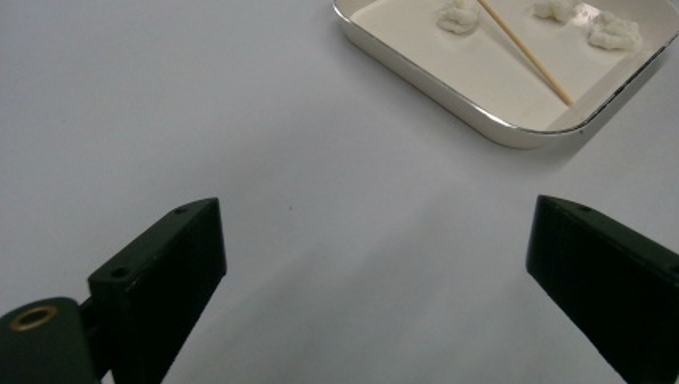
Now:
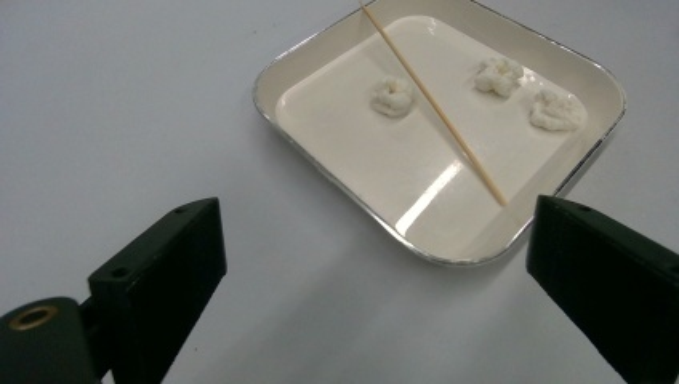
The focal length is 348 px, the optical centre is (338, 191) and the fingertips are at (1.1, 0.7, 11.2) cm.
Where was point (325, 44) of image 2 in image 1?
out of view
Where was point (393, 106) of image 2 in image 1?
[461, 21]
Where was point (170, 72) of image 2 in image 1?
out of view
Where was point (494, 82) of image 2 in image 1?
[555, 5]
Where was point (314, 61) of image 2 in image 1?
out of view
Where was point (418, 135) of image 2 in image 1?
[484, 49]
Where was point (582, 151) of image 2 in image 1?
[637, 66]
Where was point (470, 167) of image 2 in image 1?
[536, 75]
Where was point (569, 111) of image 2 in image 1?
[628, 29]
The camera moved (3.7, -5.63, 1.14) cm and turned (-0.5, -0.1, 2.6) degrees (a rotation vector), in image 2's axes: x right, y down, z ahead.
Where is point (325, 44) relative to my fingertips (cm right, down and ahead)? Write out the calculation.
Match in image 1: out of view, so can't triangulate
Estimated depth ~ 20.5 cm
Right of the camera = (x - centre x) * depth / focal length = (325 - 338) * 20.5 / 348 = -0.8 cm
Down from the camera = (y - centre y) * depth / focal length = (44 - 191) * 20.5 / 348 = -8.7 cm
From the fingertips = (right, down, depth) - fingertips = (-0.8, -8.7, 20.5) - (1.1, 0.7, 11.2) = (-1.9, -9.4, 9.3) cm
Between the fingers? no
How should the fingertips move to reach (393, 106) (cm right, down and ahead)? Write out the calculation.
Match in image 1: (461, 21)
Lens distortion: small
Without the rotation = (461, 21) rotated by (0.5, 0.1, -2.6) degrees = (454, 12)
Parallax in y = 12 - 106 = -94 px
Pixels from centre = 12 - 191 = -179 px
Depth = (focal length * move down - pixels from centre * move ahead) / parallax = (348 * (-5.63) - (-179) * 1.14) / (-94) = (-1959.24 - (-204.06)) / (-94) = -1755.18 / (-94) = 18.7 cm
Right of the camera = (x - centre x) * depth / focal length = (393 - 338) * 18.7 / 348 = 3.0 cm
Down from the camera = (y - centre y) * depth / focal length = (106 - 191) * 18.7 / 348 = -4.6 cm
From the fingertips = (right, down, depth) - fingertips = (3.0, -4.6, 18.7) - (1.1, 0.7, 11.2) = (1.9, -5.3, 7.5) cm
Between the fingers? no
